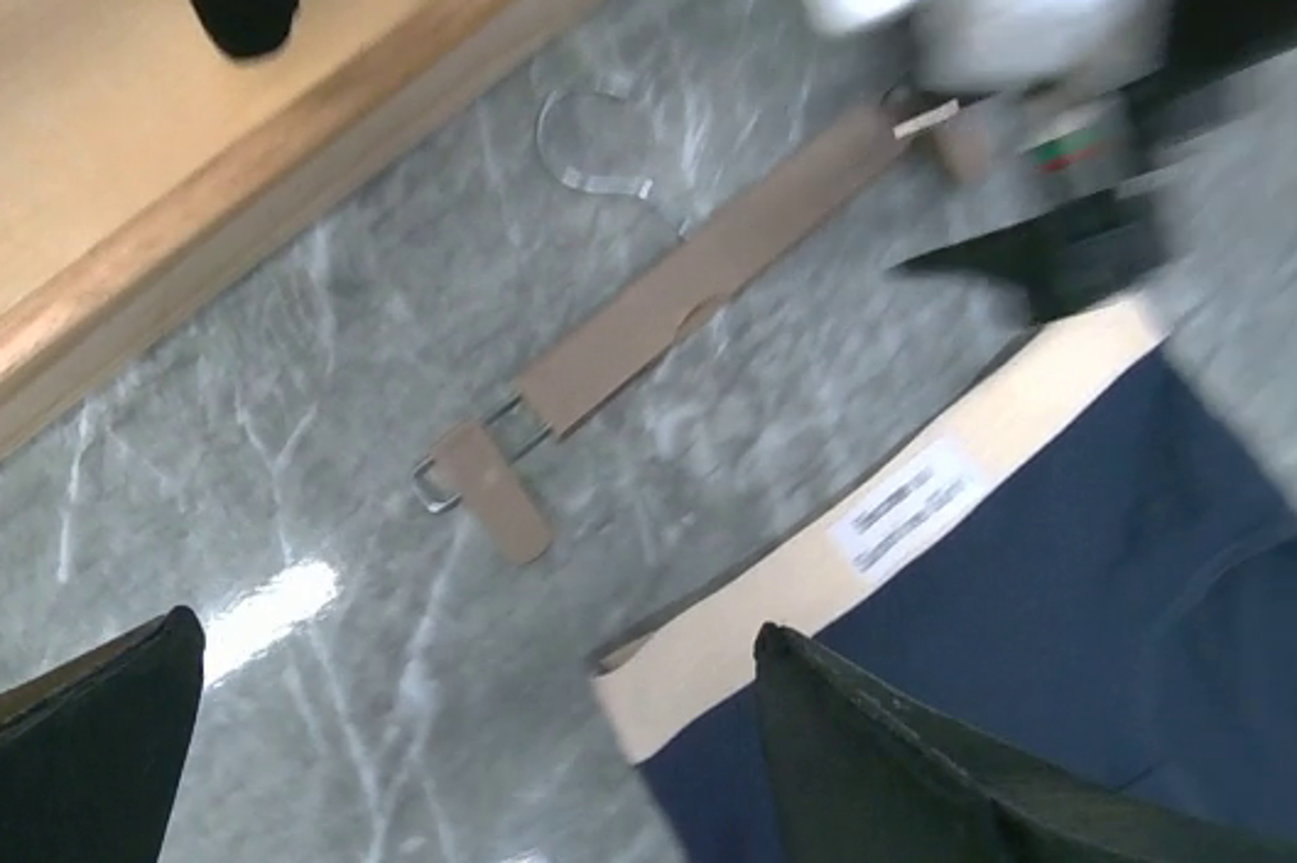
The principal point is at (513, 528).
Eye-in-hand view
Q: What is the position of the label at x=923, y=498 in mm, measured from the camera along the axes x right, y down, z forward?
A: [159, -11, 371]
